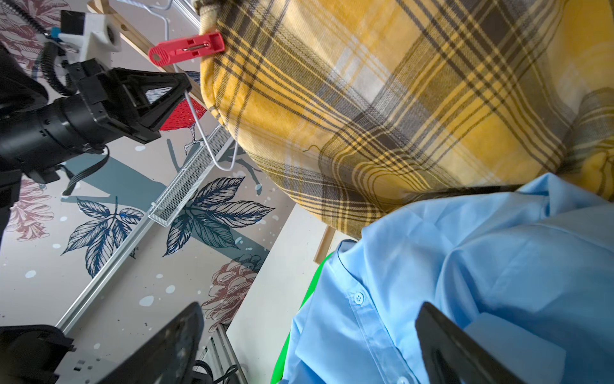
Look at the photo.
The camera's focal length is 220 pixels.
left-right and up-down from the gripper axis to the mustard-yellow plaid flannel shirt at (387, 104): right 0.071 metres; up 0.065 metres
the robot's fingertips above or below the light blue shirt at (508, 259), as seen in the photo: below
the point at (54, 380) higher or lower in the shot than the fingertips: lower
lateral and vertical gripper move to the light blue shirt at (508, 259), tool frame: right 0.151 metres; down 0.029 metres
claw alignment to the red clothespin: left 0.101 metres; up 0.104 metres
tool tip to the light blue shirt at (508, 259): 0.166 metres
